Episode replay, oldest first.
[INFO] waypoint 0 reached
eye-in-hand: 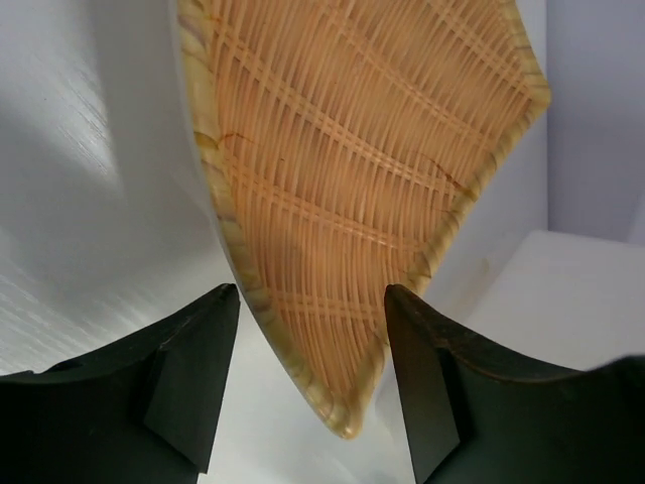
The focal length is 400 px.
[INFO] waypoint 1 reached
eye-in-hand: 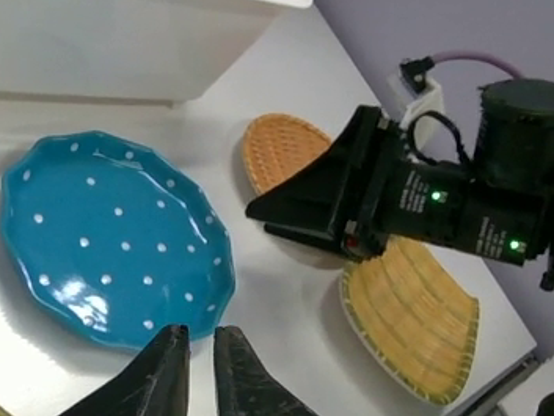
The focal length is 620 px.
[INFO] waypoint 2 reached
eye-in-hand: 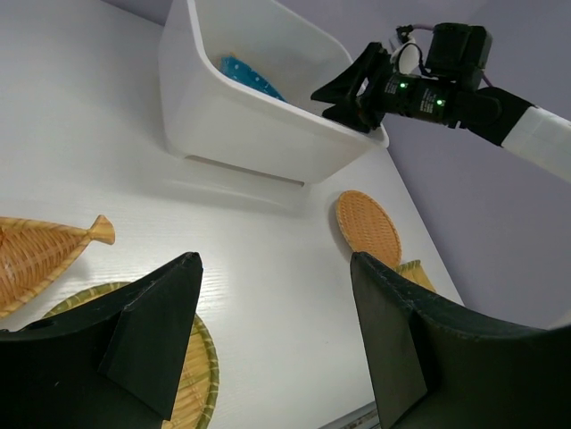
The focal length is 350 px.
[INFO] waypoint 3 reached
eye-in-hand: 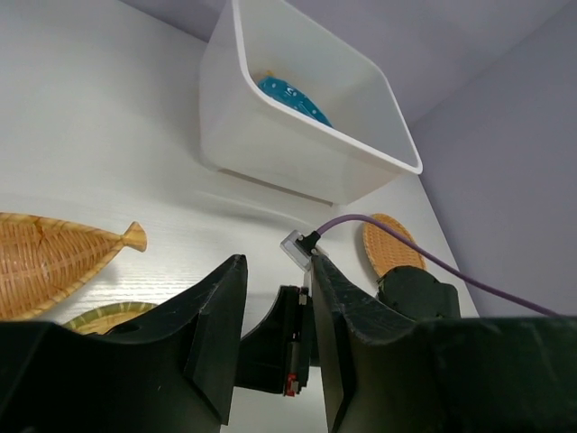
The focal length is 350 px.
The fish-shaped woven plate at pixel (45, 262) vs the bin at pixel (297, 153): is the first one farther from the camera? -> no
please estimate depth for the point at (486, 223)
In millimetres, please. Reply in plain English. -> The depth is 856 mm.
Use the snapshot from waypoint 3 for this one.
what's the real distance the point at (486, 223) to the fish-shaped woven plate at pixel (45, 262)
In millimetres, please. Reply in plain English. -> Around 884 mm, point to point.
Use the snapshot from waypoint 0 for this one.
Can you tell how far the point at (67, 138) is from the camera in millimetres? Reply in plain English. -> Close to 113 mm.
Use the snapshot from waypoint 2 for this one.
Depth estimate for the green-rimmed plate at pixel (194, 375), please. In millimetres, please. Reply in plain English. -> I'd estimate 352 mm.
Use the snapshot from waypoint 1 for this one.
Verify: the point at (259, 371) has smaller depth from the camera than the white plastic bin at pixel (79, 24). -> yes
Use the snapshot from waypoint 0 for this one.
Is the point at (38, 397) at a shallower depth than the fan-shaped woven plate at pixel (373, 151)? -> yes
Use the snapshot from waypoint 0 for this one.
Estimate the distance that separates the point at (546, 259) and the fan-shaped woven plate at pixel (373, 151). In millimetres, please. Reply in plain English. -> Around 203 mm.
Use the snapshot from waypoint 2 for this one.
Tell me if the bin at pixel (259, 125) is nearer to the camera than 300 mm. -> no
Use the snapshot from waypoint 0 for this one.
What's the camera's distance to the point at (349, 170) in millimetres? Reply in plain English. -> 185 mm.
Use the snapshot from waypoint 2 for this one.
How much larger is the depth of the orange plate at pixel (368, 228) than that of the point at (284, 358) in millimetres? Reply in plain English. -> About 260 mm further away.
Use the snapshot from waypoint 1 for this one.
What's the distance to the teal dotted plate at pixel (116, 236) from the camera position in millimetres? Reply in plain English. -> 477 mm or so.
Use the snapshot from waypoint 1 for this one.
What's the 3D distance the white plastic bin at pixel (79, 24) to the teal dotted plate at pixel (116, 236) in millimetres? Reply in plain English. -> That's roughly 158 mm.
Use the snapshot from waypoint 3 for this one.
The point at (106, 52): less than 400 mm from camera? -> no
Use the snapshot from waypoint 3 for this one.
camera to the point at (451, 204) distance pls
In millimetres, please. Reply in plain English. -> The depth is 930 mm.
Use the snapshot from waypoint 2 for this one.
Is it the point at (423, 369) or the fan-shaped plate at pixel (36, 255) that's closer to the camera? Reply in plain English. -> The closer one is the point at (423, 369).
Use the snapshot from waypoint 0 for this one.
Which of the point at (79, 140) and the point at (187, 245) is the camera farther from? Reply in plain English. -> The point at (187, 245) is farther.
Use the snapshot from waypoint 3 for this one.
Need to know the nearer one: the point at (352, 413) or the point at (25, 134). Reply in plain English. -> The point at (352, 413), by the look of it.
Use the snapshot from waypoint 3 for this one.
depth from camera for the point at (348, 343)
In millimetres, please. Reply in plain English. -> The camera is 61 mm from the point at (348, 343).
